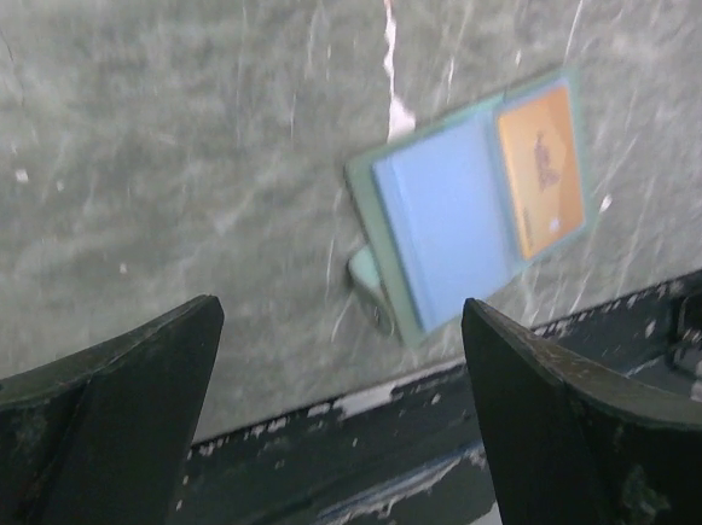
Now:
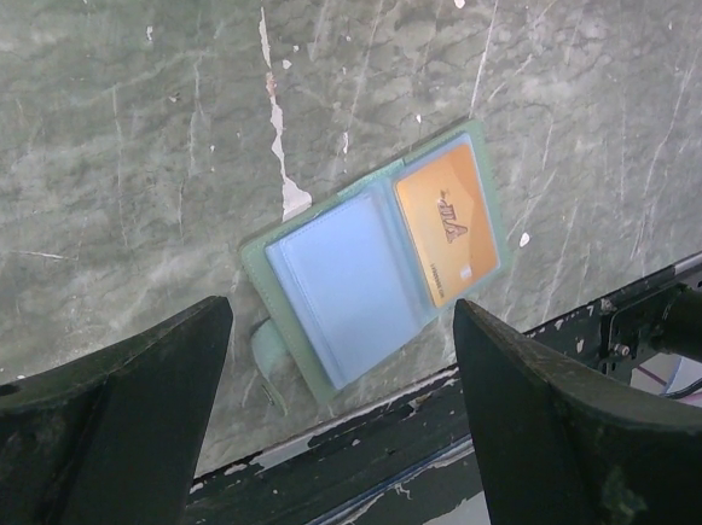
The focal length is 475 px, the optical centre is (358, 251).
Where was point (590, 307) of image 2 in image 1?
[661, 288]
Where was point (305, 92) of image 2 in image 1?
[418, 10]
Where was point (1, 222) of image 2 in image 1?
[124, 94]
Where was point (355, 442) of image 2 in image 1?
[435, 399]
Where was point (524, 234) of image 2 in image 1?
[606, 198]
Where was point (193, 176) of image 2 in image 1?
[309, 79]
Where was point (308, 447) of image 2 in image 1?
[390, 397]
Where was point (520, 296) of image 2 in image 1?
[598, 263]
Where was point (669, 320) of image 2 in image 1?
out of view
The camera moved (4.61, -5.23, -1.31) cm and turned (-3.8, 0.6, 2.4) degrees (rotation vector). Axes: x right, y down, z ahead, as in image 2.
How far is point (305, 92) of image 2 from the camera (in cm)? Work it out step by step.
In image 1: (418, 10)
Lens distortion: small
With the camera's turn undone = (418, 10) rotated by (3.8, -0.6, -2.4) degrees = (404, -33)
Disparity in y = -33 - 92 = -125 px
Pixels from centre = -33 - 251 = -284 px
Depth = (focal length × move down - pixels from centre × move ahead) / disparity = (475 × (-5.23) - (-284) × (-1.31)) / (-125) = (-2484.25 - 372.04) / (-125) = -2856.29 / (-125) = 22.9 cm
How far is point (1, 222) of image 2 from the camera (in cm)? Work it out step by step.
In image 1: (124, 94)
Lens distortion: small
With the camera's turn undone = (124, 94) rotated by (3.8, -0.6, -2.4) degrees = (105, 68)
Disparity in y = 68 - 222 = -154 px
Pixels from centre = 68 - 251 = -183 px
Depth = (focal length × move down - pixels from centre × move ahead) / disparity = (475 × (-5.23) - (-183) × (-1.31)) / (-154) = (-2484.25 - 239.73) / (-154) = -2723.98 / (-154) = 17.7 cm
